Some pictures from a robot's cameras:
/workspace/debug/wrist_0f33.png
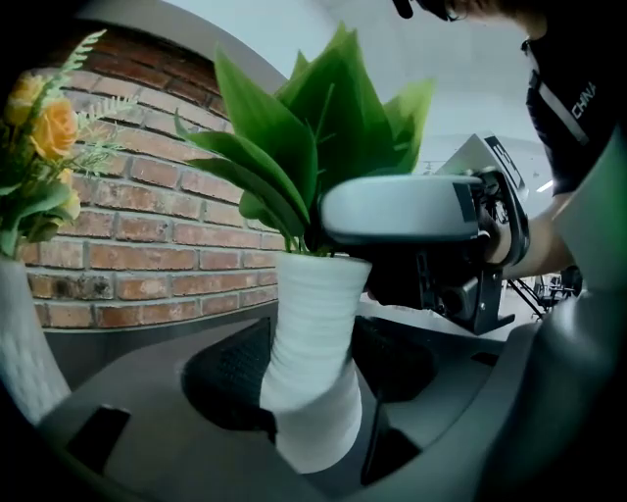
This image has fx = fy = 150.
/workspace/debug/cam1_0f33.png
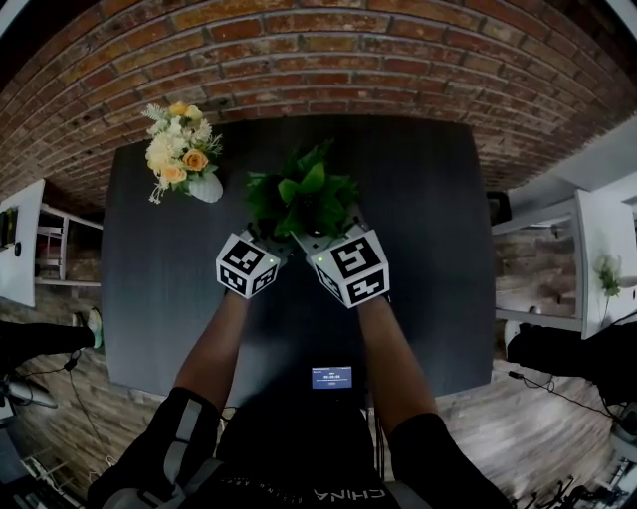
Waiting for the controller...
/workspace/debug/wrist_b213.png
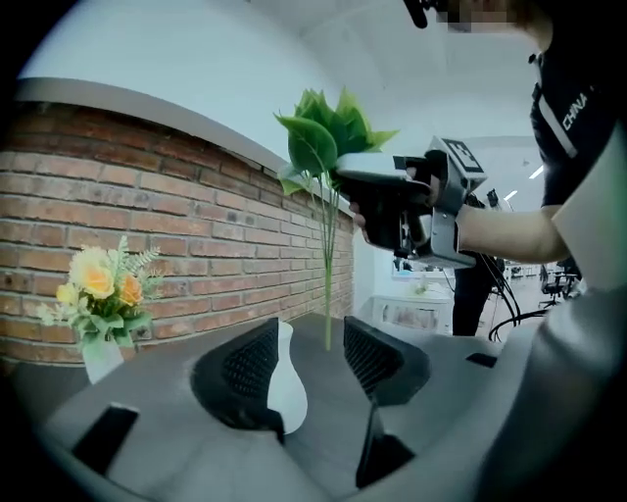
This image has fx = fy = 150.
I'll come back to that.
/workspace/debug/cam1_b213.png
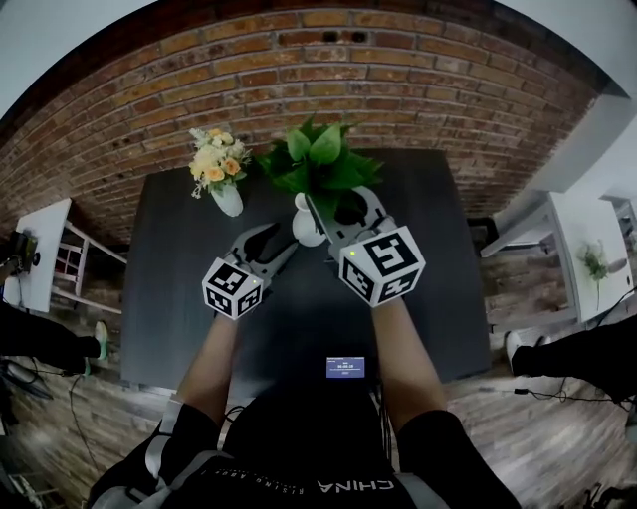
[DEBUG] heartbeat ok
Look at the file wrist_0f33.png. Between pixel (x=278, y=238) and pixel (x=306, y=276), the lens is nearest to pixel (x=306, y=276).
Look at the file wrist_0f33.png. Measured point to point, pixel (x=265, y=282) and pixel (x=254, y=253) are 11.0 centimeters apart.
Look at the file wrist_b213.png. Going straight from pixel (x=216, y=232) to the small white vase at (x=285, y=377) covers 45.0 centimeters.
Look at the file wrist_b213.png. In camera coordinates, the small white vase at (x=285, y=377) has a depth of 18.4 centimeters.
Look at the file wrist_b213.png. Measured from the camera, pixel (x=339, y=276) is 112.2 centimeters away.
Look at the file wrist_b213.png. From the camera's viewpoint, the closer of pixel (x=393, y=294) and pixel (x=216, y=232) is pixel (x=216, y=232).
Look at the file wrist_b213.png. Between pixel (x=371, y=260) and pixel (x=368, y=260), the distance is 2.7 centimeters.
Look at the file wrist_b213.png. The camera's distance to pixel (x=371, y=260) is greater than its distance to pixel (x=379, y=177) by 115.3 centimeters.
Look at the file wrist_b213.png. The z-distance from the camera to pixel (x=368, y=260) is 130.1 centimeters.
